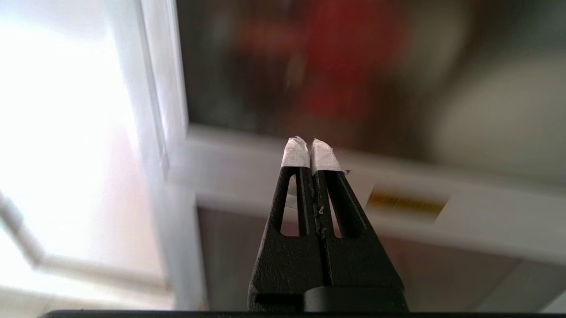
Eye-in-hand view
Is it the case that the spot at x=358, y=55 is closer to the camera than the spot at x=256, y=200? (yes/no)
yes
Is it the case that the yellow label at x=407, y=202 is closer to the camera than the spot at x=166, y=223? (yes/no)
yes
Is it the case that the spot at x=240, y=56 is closer to the camera than the spot at x=184, y=258? (yes/no)
yes
